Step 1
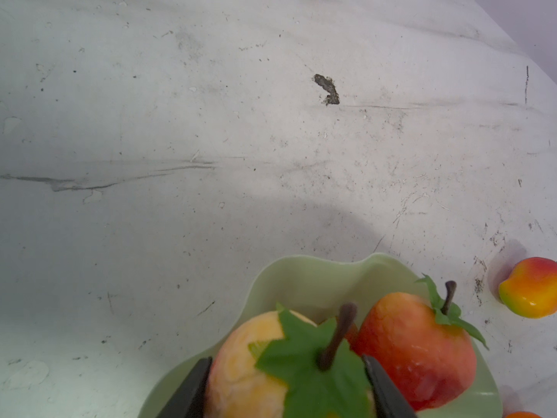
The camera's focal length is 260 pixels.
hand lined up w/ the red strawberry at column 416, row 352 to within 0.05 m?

no

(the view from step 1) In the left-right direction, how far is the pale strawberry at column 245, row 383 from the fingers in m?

left by 0.012 m

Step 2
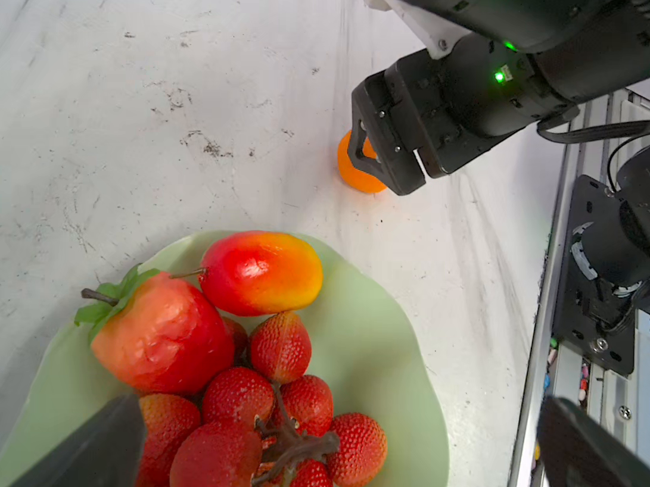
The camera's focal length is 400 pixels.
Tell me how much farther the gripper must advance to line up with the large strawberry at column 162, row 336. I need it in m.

0.092 m

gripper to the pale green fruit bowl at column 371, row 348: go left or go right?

right

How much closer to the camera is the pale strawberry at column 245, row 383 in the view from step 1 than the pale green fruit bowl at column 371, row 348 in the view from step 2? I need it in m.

0.195 m

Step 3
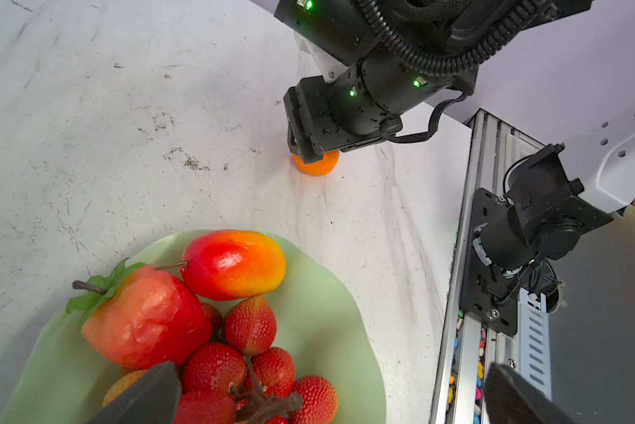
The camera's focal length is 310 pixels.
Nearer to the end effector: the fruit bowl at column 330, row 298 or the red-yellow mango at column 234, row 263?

the red-yellow mango

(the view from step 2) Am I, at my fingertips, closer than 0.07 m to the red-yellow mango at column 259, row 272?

no

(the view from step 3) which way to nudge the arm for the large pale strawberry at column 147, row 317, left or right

left

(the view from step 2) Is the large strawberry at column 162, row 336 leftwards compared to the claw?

yes

